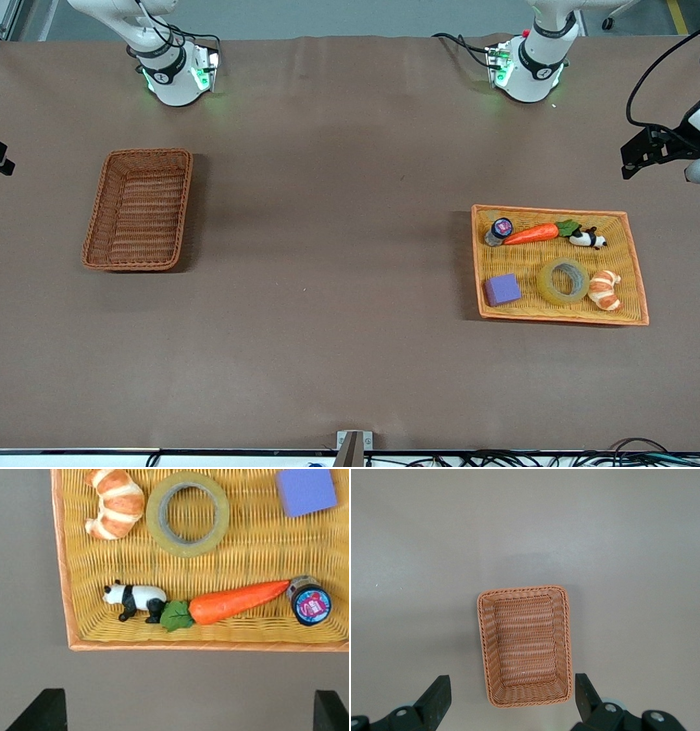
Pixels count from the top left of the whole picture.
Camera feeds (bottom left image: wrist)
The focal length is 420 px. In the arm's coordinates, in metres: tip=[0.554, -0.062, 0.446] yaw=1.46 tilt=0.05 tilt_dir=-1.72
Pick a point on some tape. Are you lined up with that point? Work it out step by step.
Tape: at (155, 515)
Going straight down, the gripper lands at: (226, 573)
Gap right in the image ~ -0.091 m
Gap up in the image ~ 0.082 m
Image right, in the arm's axes = (cos(yaw), sin(yaw)) = (cos(1.46), sin(1.46)) = (0.111, 0.994)
Image up, in the arm's axes = (-sin(yaw), cos(yaw)) = (-0.994, 0.111)
Move = gap right * image right + gap up * image up = -0.091 * (0.111, 0.994) + 0.082 * (-0.994, 0.111) = (-0.092, -0.081) m
Target = tip + move = (0.554, -0.062) + (-0.092, -0.081) = (0.462, -0.143) m
Length of the move = sqrt((-0.092)**2 + (-0.081)**2) = 0.123 m
Lined up (within 0.02 m)? 0.123 >= 0.02, so no
